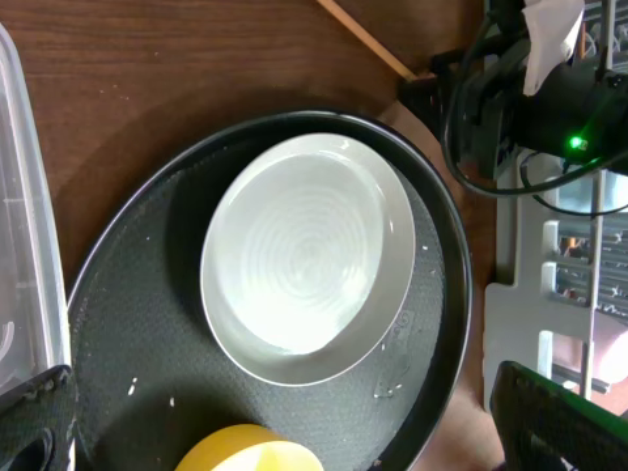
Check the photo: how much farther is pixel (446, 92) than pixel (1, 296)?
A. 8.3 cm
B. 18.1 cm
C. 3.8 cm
A
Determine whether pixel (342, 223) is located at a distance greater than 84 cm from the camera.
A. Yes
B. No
B
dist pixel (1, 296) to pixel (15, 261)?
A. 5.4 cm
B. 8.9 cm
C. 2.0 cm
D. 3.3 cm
C
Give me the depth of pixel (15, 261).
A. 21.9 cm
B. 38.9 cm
A
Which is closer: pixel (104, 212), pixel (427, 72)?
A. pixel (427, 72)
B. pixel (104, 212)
B
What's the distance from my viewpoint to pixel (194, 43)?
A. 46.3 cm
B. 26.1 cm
B
